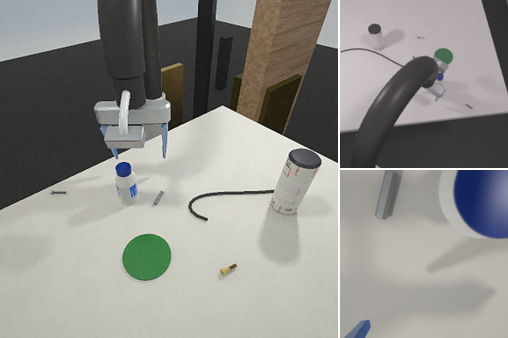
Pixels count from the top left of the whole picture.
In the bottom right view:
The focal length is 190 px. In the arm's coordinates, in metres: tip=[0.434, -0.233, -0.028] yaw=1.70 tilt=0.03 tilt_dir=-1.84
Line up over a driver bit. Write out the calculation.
Driver bit: pixel (386, 194)
Where the gripper would land: (448, 288)
Gap right in the image ~ -0.045 m
Gap up in the image ~ 0.082 m
Image right, in the arm's axes = (cos(yaw), sin(yaw)) = (cos(1.70), sin(1.70)) = (-0.129, 0.992)
Image up, in the arm's axes = (-sin(yaw), cos(yaw)) = (-0.992, -0.129)
Move = gap right * image right + gap up * image up = -0.045 * (-0.129, 0.992) + 0.082 * (-0.992, -0.129) = (-0.076, -0.055) m
New position = tip + move = (0.434, -0.233) + (-0.076, -0.055) = (0.358, -0.288) m
Length of the move = sqrt((-0.076)**2 + (-0.055)**2) = 0.094 m
Lined up to begin with (within 0.02 m)? 0.094 >= 0.02, so no
